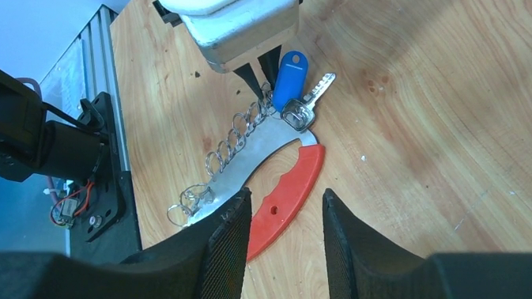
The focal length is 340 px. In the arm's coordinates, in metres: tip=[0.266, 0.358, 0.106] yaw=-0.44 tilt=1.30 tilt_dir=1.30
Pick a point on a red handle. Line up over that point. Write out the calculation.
Red handle: pixel (282, 202)
Going straight down, the gripper lands at: (361, 226)
Offset right in the picture ~ -0.059 m
Offset up in the picture ~ 0.023 m
Picture right, in the arm's axes = (cos(yaw), sin(yaw)) = (cos(-0.44), sin(-0.44)) = (0.905, -0.426)
Picture up, in the arm's axes = (-sin(yaw), cos(yaw)) = (0.426, 0.905)
Move = offset right * picture right + offset up * picture up = -0.059 * (0.905, -0.426) + 0.023 * (0.426, 0.905) = (-0.044, 0.046) m
Goal = tip + move = (0.266, 0.358) + (-0.044, 0.046) = (0.222, 0.404) m
Distance to move = sqrt((-0.044)**2 + 0.046**2) = 0.064 m
Lined up already (within 0.02 m)? 0.064 >= 0.02, so no
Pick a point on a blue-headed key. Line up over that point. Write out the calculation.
Blue-headed key: pixel (289, 84)
Going straight down, the gripper lands at: (361, 226)
Offset right in the picture ~ -0.042 m
Offset up in the picture ~ 0.110 m
Picture right, in the arm's axes = (cos(yaw), sin(yaw)) = (cos(-0.44), sin(-0.44)) = (0.905, -0.426)
Picture up, in the arm's axes = (-sin(yaw), cos(yaw)) = (0.426, 0.905)
Move = offset right * picture right + offset up * picture up = -0.042 * (0.905, -0.426) + 0.110 * (0.426, 0.905) = (0.009, 0.117) m
Goal = tip + move = (0.266, 0.358) + (0.009, 0.117) = (0.275, 0.475) m
Distance to move = sqrt(0.009**2 + 0.117**2) = 0.117 m
Lined up already (within 0.02 m)? 0.117 >= 0.02, so no
